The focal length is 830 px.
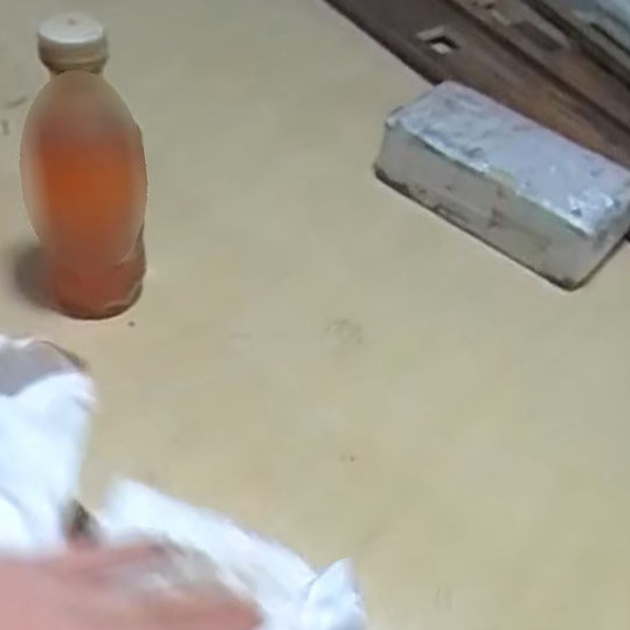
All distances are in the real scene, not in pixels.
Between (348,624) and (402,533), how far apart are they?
20.8 centimetres

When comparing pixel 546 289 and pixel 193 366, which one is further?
pixel 546 289

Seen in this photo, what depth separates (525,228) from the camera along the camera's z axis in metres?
0.667

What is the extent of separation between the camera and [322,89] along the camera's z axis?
0.821m

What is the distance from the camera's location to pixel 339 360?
0.596 meters

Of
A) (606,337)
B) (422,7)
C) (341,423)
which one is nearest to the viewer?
(341,423)

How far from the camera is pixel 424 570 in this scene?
1.611ft

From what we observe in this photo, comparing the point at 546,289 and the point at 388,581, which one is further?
the point at 546,289

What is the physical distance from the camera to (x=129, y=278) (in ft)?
1.914

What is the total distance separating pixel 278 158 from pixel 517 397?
1.008 ft

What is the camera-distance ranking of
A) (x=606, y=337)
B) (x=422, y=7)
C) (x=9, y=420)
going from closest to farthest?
(x=9, y=420) < (x=606, y=337) < (x=422, y=7)

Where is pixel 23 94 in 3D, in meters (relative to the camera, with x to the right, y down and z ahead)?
(-0.269, -0.204, 0.762)

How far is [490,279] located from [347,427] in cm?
18.9

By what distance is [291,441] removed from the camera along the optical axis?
21.66 inches

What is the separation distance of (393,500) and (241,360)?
0.147m

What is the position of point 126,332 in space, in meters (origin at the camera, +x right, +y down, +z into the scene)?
(-0.137, 0.013, 0.600)

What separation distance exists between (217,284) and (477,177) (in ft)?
0.750

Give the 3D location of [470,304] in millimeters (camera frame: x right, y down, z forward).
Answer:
(119, -8, 641)

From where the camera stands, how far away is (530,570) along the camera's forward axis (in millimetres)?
498

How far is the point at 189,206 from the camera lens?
0.661 m

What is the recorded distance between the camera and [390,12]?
3.320ft

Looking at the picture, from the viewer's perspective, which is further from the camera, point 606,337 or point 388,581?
point 606,337

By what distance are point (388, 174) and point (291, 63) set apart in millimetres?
191
